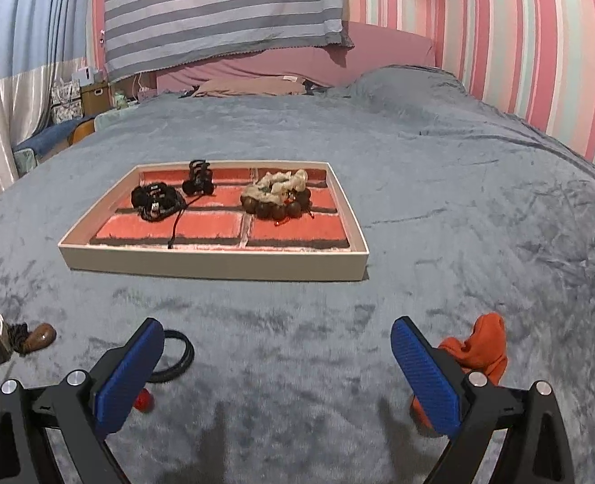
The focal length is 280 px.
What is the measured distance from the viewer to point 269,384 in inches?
6.91

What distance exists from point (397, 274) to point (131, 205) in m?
0.371

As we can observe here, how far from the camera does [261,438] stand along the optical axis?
14.3 centimetres

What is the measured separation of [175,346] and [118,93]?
2.311 m

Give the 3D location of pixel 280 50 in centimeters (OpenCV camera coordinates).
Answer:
(-8.4, -125.3, 150.4)

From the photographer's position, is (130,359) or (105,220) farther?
(105,220)

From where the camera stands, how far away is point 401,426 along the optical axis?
15.0 centimetres

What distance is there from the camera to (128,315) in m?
0.204

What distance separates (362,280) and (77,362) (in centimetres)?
27.0

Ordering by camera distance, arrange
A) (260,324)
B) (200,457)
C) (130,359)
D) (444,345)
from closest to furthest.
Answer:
(130,359)
(200,457)
(444,345)
(260,324)

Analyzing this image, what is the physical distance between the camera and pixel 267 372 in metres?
0.183

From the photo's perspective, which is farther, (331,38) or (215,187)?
(331,38)

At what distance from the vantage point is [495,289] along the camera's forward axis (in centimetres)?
24.7

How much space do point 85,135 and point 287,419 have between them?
2130 mm

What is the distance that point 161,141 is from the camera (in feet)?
2.130

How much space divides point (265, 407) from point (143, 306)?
0.139m

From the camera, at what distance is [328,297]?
0.247 metres

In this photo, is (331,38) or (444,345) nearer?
(444,345)

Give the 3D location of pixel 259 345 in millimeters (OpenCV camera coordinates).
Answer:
(-28, 79, 200)

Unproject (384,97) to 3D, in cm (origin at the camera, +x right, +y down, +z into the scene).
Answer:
(41.4, -66.1, 111.6)

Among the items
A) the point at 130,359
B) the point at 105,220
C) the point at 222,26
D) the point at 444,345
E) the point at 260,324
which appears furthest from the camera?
the point at 222,26

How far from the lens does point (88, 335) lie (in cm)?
17.9

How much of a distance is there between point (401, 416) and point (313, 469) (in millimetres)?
70
